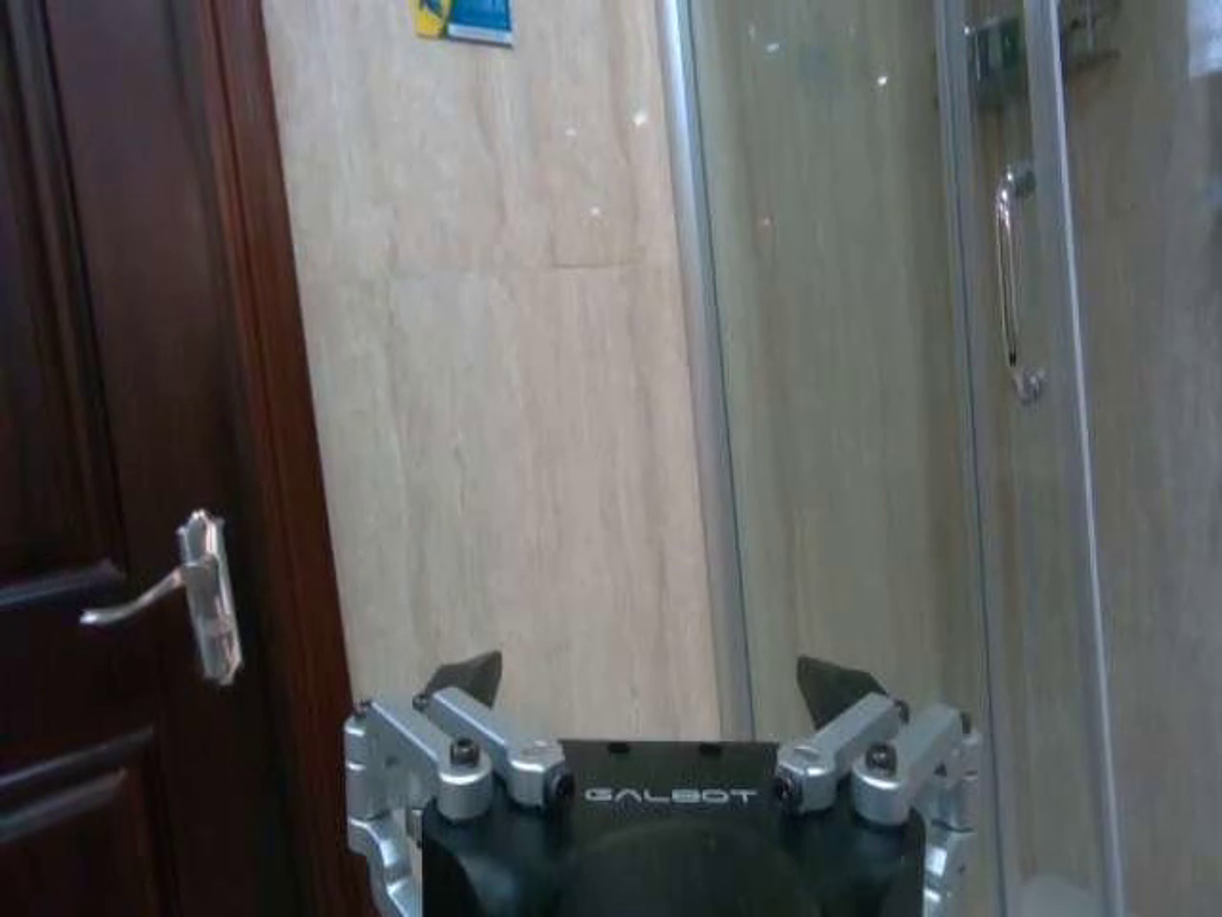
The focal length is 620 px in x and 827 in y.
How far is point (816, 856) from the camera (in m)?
0.11
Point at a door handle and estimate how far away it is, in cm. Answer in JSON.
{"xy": [201, 574], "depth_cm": 69.4}
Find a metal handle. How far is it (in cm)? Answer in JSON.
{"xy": [1016, 186], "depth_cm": 56.7}
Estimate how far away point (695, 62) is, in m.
0.89
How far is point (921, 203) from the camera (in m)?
0.63
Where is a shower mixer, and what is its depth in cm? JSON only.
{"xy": [846, 820], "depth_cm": 12.4}
